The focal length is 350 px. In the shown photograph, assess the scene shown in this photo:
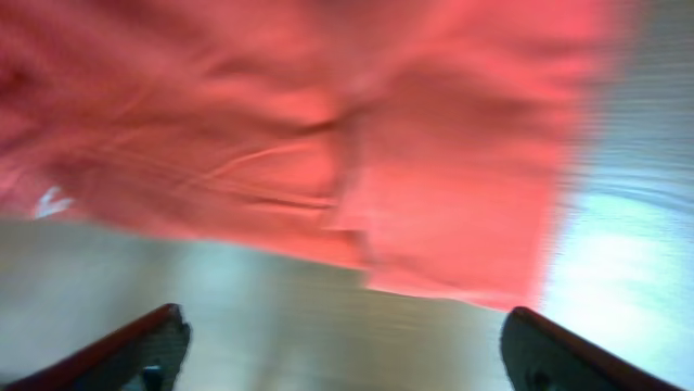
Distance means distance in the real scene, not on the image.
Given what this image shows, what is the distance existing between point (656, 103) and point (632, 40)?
31 millimetres

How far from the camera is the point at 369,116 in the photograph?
0.613 ft

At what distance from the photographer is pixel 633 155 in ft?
0.551

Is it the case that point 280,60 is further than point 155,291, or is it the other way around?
point 155,291

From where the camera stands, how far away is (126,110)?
0.203 metres

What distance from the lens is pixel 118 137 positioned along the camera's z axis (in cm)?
21.1

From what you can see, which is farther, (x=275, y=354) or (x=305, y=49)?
(x=275, y=354)

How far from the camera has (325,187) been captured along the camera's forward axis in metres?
0.204

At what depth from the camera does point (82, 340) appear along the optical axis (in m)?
0.406

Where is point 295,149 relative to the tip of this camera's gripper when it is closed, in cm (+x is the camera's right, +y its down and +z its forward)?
(-2.6, -6.0, 9.9)

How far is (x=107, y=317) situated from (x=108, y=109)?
26.6cm

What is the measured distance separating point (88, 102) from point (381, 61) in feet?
0.567

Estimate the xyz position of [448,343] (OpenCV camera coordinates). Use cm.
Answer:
(7.7, 11.0, 25.9)

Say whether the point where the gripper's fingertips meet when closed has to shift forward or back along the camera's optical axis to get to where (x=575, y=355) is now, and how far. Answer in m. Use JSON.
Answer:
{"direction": "back", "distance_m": 0.028}

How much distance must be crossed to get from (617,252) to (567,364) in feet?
0.538

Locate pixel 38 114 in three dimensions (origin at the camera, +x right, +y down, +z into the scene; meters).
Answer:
(-0.190, -0.050, 0.217)

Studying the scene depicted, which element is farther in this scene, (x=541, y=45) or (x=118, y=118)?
(x=118, y=118)

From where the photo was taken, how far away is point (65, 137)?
218 mm

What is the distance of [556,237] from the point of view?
0.648 ft

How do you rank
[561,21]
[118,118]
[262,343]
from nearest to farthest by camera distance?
[561,21]
[118,118]
[262,343]

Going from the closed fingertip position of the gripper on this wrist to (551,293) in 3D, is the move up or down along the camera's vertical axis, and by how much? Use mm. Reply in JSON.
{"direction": "down", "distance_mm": 27}

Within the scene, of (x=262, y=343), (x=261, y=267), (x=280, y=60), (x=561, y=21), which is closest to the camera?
(x=561, y=21)

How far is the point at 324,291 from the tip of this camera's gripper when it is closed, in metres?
0.176

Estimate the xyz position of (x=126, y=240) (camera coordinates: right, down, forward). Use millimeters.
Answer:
(-185, 39, 297)

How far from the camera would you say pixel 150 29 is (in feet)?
0.599

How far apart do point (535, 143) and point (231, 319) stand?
275 millimetres
